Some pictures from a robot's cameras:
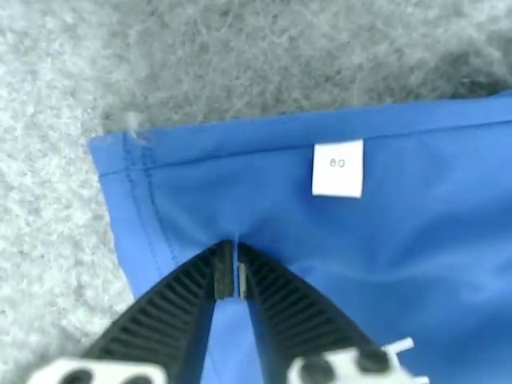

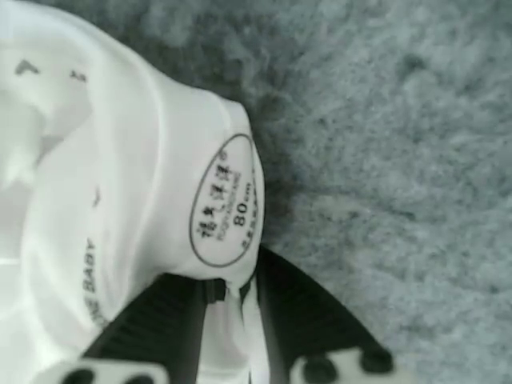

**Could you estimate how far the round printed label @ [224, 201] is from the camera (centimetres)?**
9.5

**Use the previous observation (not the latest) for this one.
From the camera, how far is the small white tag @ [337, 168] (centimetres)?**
10.9

